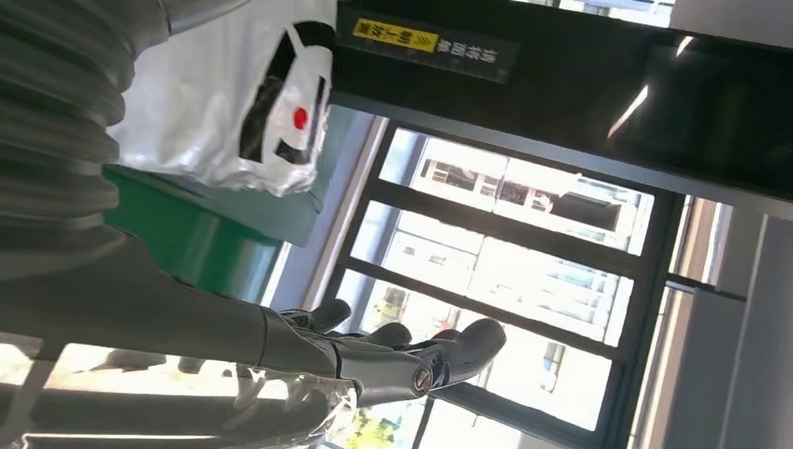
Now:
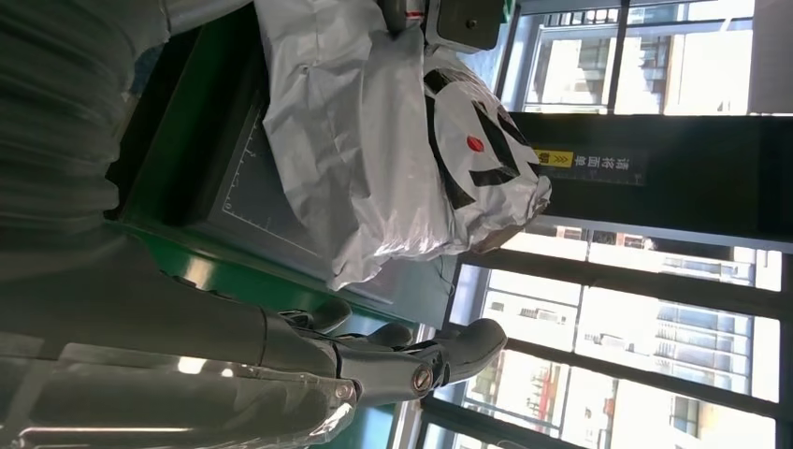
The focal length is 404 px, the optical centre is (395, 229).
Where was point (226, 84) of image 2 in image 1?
out of view
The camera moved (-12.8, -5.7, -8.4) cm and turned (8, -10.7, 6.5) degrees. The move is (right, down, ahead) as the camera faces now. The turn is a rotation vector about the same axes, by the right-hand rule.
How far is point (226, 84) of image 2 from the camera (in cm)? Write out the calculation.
Match in image 1: out of view, so can't triangulate
Estimated depth ~ 31.6 cm
